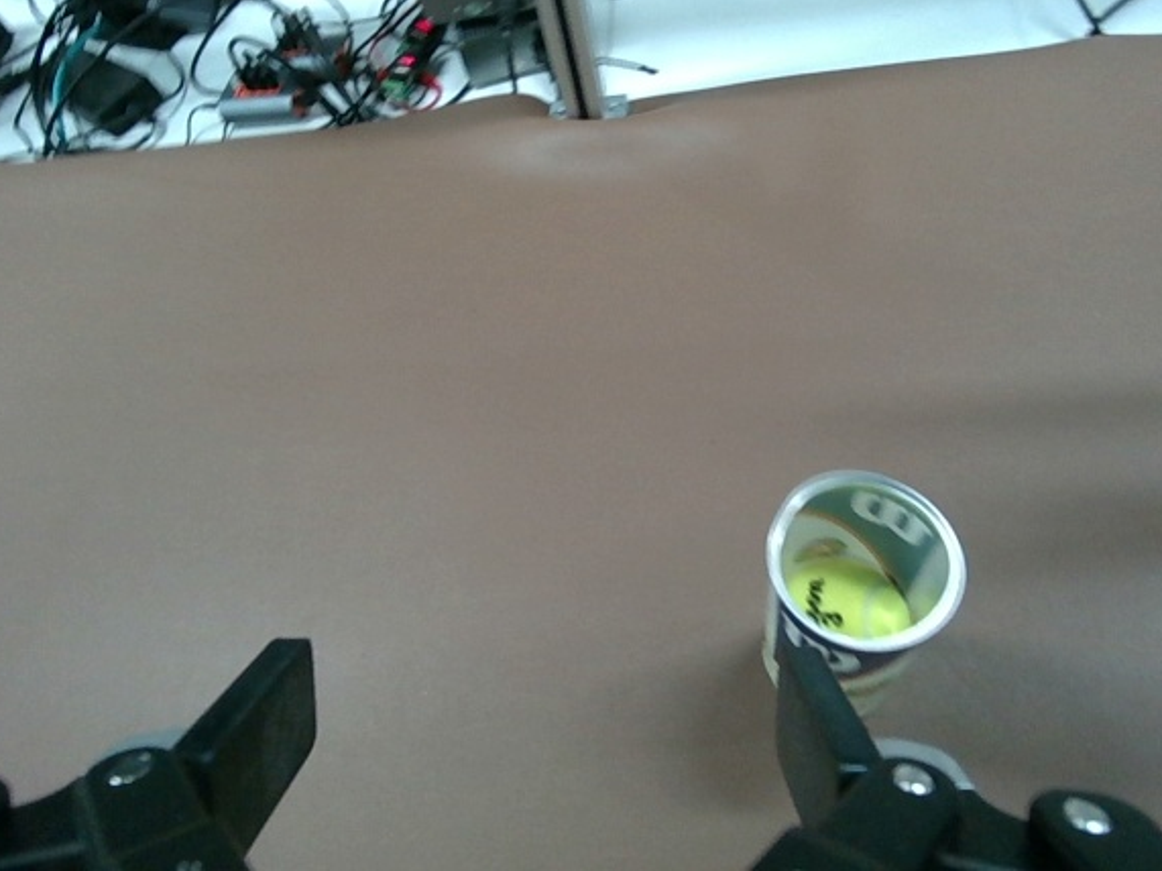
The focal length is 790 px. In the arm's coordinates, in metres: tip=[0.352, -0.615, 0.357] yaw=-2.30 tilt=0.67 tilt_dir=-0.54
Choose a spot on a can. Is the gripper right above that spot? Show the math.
Can: pixel (855, 515)
Spot straight below the gripper: (679, 819)
Offset right in the image ≈ 0.101 m
Offset up in the image ≈ 0.103 m
Image right, in the arm's axes = (cos(yaw), sin(yaw)) = (cos(-2.30), sin(-2.30)) = (-0.666, -0.746)
Image up, in the arm's axes = (-sin(yaw), cos(yaw)) = (0.746, -0.666)
Move = offset right × image right + offset up × image up = 0.101 × (-0.666, -0.746) + 0.103 × (0.746, -0.666) = (0.010, -0.144) m
Goal = tip + move = (0.352, -0.615) + (0.010, -0.144) = (0.362, -0.759) m
Length of the move = √(0.010² + (-0.144)²) = 0.144 m
Lined up (within 0.02 m)? 0.144 ≥ 0.02, so no
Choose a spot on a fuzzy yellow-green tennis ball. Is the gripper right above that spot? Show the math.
Fuzzy yellow-green tennis ball: pixel (849, 597)
Spot straight below the gripper: (679, 819)
Offset right in the image ≈ 0.094 m
Offset up in the image ≈ 0.073 m
Image right, in the arm's axes = (cos(yaw), sin(yaw)) = (cos(-2.30), sin(-2.30)) = (-0.666, -0.746)
Image up, in the arm's axes = (-sin(yaw), cos(yaw)) = (0.746, -0.666)
Move = offset right × image right + offset up × image up = 0.094 × (-0.666, -0.746) + 0.073 × (0.746, -0.666) = (-0.008, -0.119) m
Goal = tip + move = (0.352, -0.615) + (-0.008, -0.119) = (0.344, -0.734) m
Length of the move = √((-0.008)² + (-0.119)²) = 0.119 m
Lined up (within 0.02 m)? 0.119 ≥ 0.02, so no
